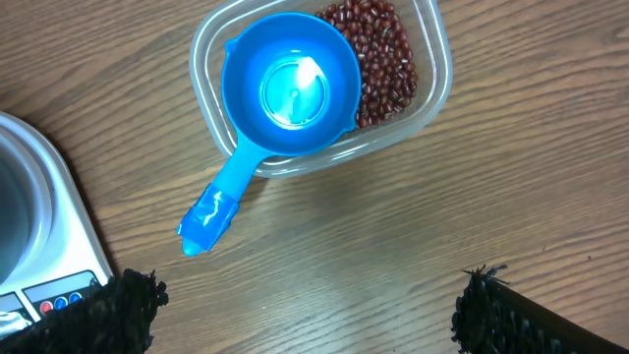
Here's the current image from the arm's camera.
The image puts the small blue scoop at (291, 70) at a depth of 22 centimeters.
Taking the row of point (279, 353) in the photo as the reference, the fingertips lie above it.
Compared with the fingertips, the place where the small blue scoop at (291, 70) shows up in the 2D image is higher.
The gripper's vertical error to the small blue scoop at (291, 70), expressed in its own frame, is 5 centimeters up.
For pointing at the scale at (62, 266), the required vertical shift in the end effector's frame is down.
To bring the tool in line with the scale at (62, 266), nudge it left.
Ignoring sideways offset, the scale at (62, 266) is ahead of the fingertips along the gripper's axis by 14 centimeters.
